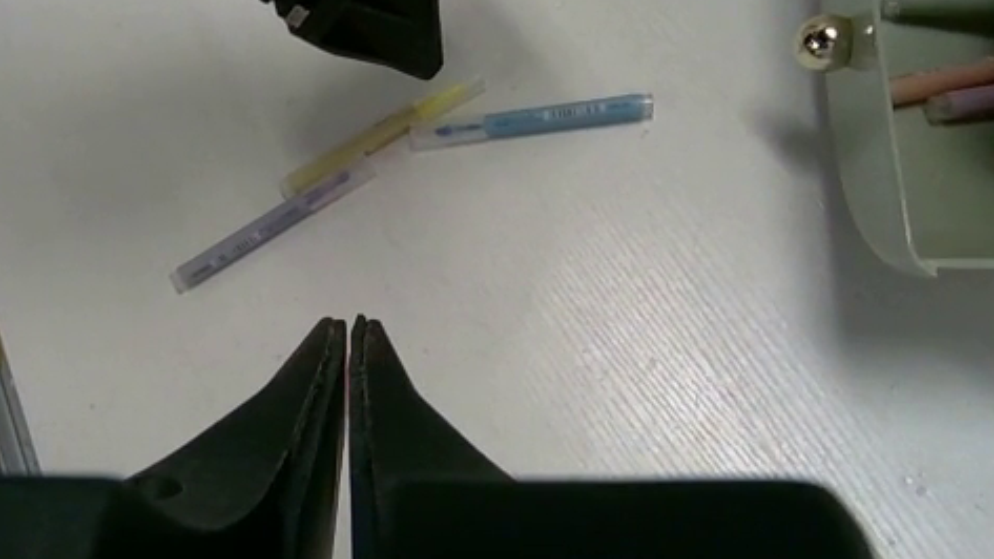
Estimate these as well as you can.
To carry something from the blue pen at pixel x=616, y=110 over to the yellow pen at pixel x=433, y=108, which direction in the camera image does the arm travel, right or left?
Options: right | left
left
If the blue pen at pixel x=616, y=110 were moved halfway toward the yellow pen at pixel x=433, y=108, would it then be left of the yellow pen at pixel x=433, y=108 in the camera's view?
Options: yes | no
no
